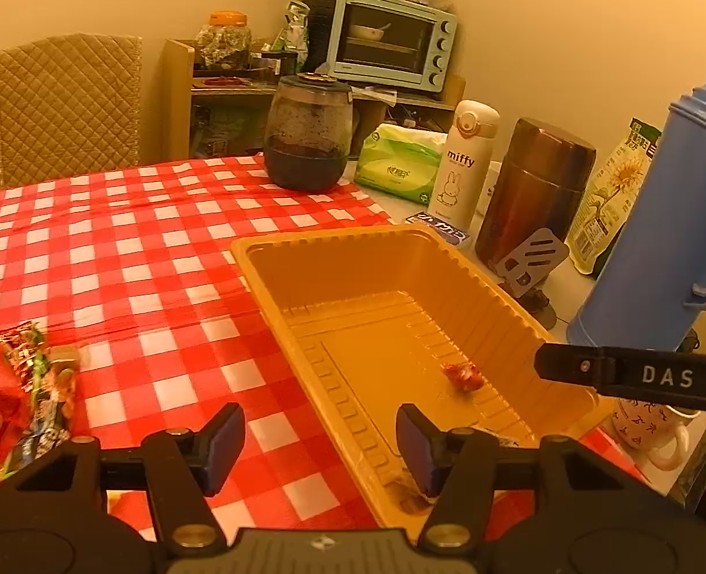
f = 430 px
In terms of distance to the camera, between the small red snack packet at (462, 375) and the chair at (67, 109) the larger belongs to the chair.
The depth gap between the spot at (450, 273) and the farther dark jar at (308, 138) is 0.16 m.
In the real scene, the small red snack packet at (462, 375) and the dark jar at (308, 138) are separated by 0.39 m, point to point.
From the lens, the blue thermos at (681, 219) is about 0.31 m away.
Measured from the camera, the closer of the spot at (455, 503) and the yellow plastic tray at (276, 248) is the spot at (455, 503).
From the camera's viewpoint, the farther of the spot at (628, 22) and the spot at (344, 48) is the spot at (344, 48).
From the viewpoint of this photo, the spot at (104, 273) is 0.39 m away.
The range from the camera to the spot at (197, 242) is 0.46 m.
